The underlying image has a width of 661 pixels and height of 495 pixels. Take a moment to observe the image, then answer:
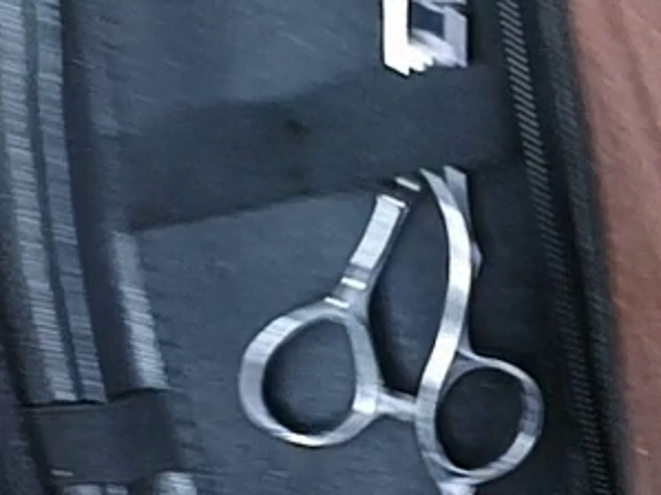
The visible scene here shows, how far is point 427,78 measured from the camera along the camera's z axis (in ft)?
0.428

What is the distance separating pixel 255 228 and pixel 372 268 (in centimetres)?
2.3

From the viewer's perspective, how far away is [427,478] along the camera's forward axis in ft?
0.465

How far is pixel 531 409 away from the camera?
139 millimetres

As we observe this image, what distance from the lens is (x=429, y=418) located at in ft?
0.460

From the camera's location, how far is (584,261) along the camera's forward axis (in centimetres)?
13.6

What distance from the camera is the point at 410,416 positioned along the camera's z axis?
14.1cm

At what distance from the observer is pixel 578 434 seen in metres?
0.139

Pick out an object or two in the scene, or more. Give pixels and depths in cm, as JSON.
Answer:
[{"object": "elastic strap", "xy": [299, 144], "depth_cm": 13.7}, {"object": "scissors", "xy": [399, 372], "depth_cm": 14.0}]

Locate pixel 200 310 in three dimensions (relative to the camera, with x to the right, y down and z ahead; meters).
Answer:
(-0.025, 0.012, 0.143)

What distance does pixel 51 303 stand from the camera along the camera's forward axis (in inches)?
5.61

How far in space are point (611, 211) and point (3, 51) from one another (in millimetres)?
126

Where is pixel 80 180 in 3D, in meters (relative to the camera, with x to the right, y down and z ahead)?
(-0.049, -0.013, 0.141)

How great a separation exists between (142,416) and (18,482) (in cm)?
3.1

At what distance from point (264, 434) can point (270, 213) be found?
0.141ft
